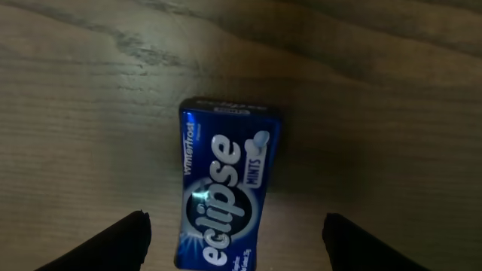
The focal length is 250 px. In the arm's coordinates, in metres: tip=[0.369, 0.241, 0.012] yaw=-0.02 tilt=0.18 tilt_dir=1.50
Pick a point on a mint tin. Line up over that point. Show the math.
Mint tin: pixel (225, 187)
Spot straight below the gripper: (240, 213)
Gap right in the image ≈ -0.006 m
Gap up in the image ≈ 0.012 m
Image right, in the arm's axes = (cos(yaw), sin(yaw)) = (cos(-0.02), sin(-0.02)) = (1.000, -0.020)
Image up, in the arm's axes = (-sin(yaw), cos(yaw)) = (0.020, 1.000)
Move = gap right · image right + gap up · image up = -0.006 · (1.000, -0.020) + 0.012 · (0.020, 1.000) = (-0.006, 0.012) m
Target = tip + move = (0.369, 0.241) + (-0.006, 0.012) = (0.363, 0.253) m
Length of the move = √((-0.006)² + 0.012²) = 0.013 m
Lined up to begin with (within 0.02 m)? 0.013 < 0.02, so yes
